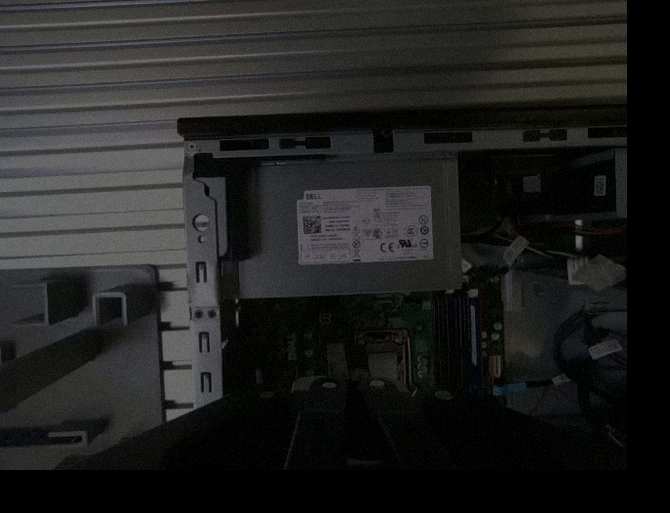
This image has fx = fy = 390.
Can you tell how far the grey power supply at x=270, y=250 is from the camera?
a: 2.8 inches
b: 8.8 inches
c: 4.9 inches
b
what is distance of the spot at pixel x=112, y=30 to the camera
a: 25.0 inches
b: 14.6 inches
b
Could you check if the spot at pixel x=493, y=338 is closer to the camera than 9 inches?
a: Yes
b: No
b
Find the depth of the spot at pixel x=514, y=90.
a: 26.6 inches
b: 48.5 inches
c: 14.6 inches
c
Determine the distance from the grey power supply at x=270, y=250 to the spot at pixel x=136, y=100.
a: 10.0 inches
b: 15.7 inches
a
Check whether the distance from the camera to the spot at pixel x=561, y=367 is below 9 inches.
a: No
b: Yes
a
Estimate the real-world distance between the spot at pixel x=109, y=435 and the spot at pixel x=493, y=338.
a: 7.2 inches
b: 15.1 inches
b
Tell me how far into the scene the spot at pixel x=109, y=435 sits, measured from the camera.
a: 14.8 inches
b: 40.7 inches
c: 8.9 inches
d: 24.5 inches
a
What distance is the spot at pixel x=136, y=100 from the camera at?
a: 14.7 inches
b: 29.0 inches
a
